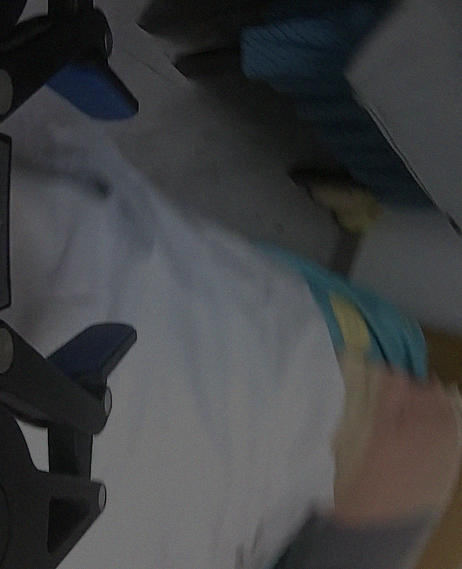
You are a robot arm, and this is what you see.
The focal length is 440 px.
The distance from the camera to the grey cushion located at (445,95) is 38.3 cm.
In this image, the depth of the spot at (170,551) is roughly 29.8 cm.
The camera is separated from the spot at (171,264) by 26.6 cm.
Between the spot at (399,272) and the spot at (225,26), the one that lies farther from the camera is the spot at (399,272).
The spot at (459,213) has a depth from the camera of 52.4 cm.
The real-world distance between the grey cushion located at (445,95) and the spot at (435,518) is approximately 48.4 cm.
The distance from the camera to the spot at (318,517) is 38.6 cm.
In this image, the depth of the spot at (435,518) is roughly 43.8 cm.
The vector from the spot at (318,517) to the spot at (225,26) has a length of 73.8 cm.
